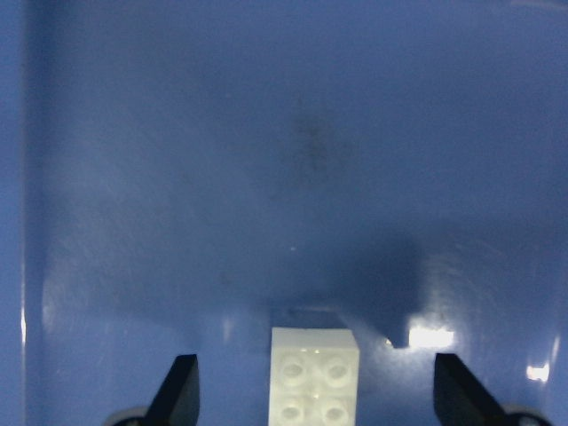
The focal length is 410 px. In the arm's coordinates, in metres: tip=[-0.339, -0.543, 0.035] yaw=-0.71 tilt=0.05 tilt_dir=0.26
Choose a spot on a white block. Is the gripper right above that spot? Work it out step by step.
White block: at (314, 361)
Going straight down, the gripper lands at: (317, 356)
Error right in the image ≈ -0.001 m
Error up in the image ≈ -0.002 m
Image right, in the arm's axes = (cos(yaw), sin(yaw)) = (cos(-0.71), sin(-0.71)) = (0.758, -0.652)
Image up, in the arm's axes = (-sin(yaw), cos(yaw)) = (0.652, 0.758)
Move = error right × image right + error up × image up = -0.001 × (0.758, -0.652) + (-0.002) × (0.652, 0.758) = (-0.002, -0.001) m
Goal = tip + move = (-0.339, -0.543) + (-0.002, -0.001) = (-0.341, -0.544) m
Length of the move = √((-0.002)² + (-0.001)²) = 0.002 m
Lined up (within 0.02 m)? 0.002 < 0.02, so yes
